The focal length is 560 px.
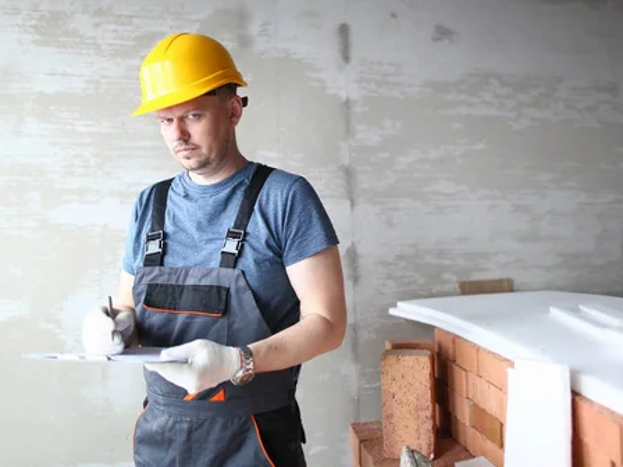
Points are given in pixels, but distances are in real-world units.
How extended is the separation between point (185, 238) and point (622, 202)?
2.38 metres

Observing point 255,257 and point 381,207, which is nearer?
point 255,257

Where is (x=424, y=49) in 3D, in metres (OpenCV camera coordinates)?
(0.56, -0.91, 2.75)

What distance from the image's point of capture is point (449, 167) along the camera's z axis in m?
2.75

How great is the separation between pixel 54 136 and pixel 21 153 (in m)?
0.16

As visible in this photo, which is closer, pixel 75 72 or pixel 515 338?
pixel 515 338

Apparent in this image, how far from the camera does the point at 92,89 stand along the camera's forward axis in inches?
100

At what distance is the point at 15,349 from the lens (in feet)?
8.16

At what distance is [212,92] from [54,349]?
5.16 ft

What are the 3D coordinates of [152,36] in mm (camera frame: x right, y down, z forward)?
(-720, -892, 2576)

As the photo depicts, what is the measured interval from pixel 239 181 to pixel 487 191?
1609mm

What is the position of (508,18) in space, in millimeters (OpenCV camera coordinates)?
(1001, -1093, 2826)

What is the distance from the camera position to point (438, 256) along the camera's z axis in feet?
8.91

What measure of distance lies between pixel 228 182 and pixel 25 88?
1454 millimetres

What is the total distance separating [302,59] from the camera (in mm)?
2655

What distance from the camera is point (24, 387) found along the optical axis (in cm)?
248

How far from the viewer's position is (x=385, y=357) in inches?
81.8

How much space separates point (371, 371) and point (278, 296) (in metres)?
1.30

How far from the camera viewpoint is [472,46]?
2.79 metres

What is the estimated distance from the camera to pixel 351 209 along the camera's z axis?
8.70ft

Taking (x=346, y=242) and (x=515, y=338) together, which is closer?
(x=515, y=338)
